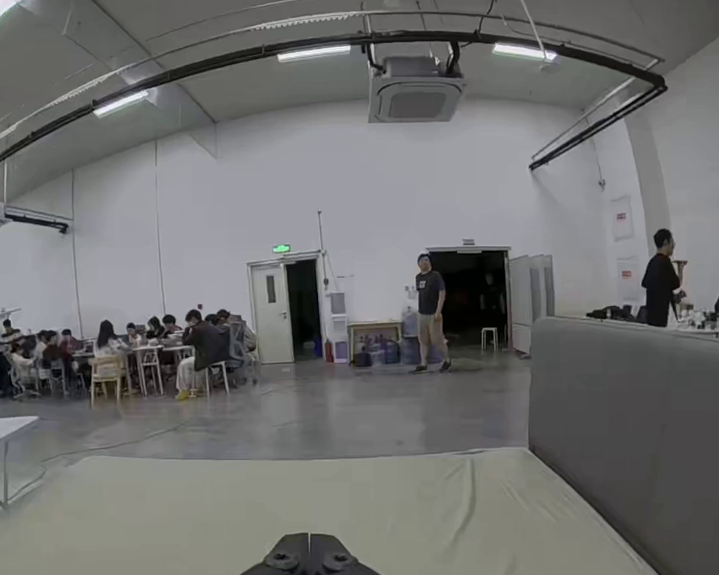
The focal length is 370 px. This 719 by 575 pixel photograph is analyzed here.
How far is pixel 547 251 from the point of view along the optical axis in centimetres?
713.0

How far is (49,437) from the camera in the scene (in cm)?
284.0

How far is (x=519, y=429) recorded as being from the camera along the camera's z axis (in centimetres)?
293.6

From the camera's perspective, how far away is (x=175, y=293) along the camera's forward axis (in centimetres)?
710.5

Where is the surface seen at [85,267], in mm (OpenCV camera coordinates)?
(-6213, -784, 7125)

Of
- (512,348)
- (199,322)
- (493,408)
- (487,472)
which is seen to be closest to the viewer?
(487,472)

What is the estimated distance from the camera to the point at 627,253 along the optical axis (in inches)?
254.37

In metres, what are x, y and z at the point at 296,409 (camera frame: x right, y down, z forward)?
(-0.692, 1.347, 3.956)

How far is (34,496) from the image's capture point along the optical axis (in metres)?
0.866

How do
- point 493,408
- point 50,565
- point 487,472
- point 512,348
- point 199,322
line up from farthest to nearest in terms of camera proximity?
point 512,348, point 199,322, point 493,408, point 487,472, point 50,565

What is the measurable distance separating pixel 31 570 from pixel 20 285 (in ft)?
33.483

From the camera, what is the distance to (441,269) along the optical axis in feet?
24.092

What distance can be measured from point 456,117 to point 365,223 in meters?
3.035

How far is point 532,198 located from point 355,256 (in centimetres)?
384.3

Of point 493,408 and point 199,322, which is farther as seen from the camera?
point 199,322

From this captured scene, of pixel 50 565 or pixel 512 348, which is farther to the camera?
pixel 512 348

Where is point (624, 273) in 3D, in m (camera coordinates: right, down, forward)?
(5.407, -0.597, 6.572)

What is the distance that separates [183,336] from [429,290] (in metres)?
3.673

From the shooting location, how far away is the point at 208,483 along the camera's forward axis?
3.618ft

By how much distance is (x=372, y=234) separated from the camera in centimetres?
717.7

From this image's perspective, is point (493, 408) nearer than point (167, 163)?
Yes

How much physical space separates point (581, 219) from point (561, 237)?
698 mm

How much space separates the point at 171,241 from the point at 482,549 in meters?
7.855
